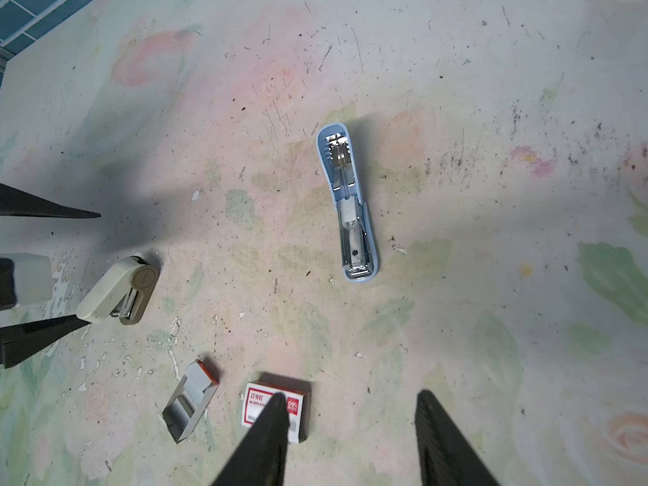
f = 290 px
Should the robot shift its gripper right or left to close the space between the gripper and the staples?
left
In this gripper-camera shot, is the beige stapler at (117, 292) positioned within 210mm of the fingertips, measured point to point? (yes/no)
no
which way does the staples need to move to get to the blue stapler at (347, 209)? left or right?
right
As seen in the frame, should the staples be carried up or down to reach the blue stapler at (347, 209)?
up
